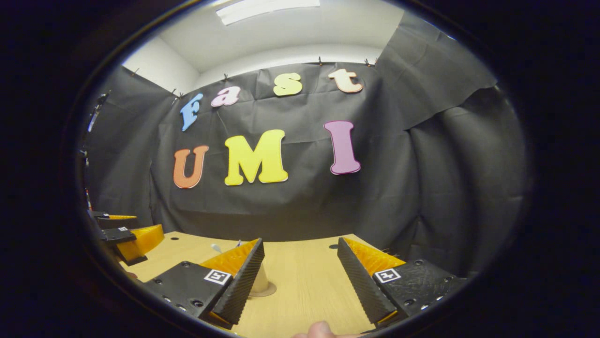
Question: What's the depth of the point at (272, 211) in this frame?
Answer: roughly 681 mm

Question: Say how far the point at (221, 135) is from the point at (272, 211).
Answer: roughly 592 mm

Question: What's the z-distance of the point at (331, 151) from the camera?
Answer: roughly 692 mm

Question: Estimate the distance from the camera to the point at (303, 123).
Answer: roughly 771 mm

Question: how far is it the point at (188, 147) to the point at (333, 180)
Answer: roughly 970 mm

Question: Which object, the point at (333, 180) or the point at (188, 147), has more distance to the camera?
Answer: the point at (188, 147)

